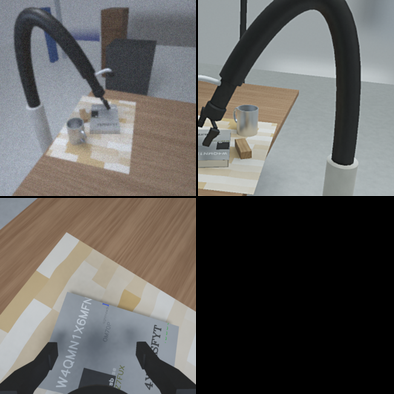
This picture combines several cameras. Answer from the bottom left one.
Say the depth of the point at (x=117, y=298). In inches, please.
The camera is 8.5 in from the point at (x=117, y=298).

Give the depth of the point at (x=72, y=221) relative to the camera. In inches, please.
Approximately 9.2 in.

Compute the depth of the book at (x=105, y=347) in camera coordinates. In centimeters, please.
I'd say 17.3 cm.

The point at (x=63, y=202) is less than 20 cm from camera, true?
No

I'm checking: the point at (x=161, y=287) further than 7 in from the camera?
Yes

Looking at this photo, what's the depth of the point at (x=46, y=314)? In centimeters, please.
The depth is 19.2 cm.

